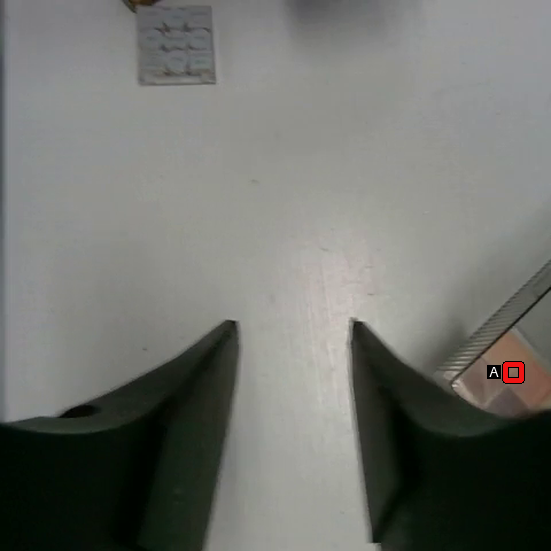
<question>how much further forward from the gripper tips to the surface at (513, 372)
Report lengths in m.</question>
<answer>0.071m</answer>
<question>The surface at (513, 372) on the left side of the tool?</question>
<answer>no</answer>
